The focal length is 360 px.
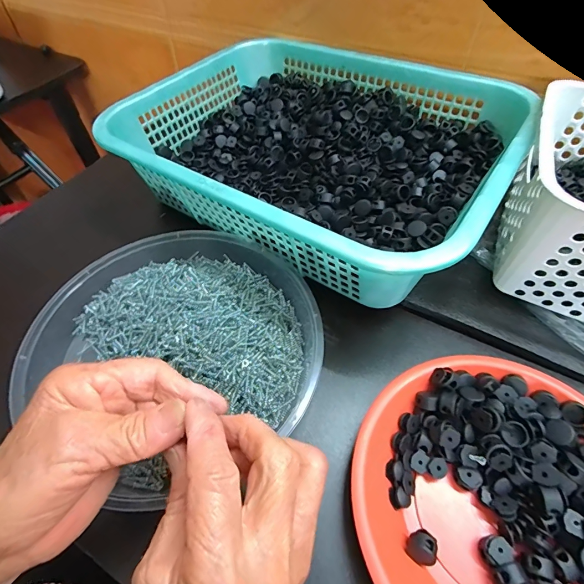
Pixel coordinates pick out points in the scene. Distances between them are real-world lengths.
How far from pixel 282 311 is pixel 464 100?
1.003 feet

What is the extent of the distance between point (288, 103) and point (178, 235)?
23.3 centimetres

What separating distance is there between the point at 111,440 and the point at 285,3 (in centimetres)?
53.3

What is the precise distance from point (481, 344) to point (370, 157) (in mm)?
228

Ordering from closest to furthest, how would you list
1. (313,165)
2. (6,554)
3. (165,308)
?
(6,554) → (165,308) → (313,165)

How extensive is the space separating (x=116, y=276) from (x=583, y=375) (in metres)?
0.42

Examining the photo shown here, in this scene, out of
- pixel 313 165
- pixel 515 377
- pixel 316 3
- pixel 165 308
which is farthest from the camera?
pixel 316 3

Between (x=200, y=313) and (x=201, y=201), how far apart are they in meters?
0.12

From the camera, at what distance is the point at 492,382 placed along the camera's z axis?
0.857 ft

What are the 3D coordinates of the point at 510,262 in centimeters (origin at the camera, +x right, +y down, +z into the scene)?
(18.3, -2.5, 30.3)

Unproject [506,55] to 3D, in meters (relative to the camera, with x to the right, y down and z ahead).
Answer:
(0.229, -0.253, 0.385)

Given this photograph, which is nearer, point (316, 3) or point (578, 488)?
point (578, 488)

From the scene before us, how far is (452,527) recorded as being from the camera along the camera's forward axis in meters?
0.24

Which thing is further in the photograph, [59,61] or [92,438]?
[59,61]

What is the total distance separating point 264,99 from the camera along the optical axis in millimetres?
484

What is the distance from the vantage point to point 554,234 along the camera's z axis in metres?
0.26

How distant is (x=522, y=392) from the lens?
26.5 cm

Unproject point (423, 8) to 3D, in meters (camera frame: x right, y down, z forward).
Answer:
(0.142, -0.309, 0.389)

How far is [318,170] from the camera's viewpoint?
0.40 meters

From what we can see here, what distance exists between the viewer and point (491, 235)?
1.218 ft

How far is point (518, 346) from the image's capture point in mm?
310

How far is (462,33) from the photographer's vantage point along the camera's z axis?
386 mm

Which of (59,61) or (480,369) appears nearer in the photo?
(480,369)
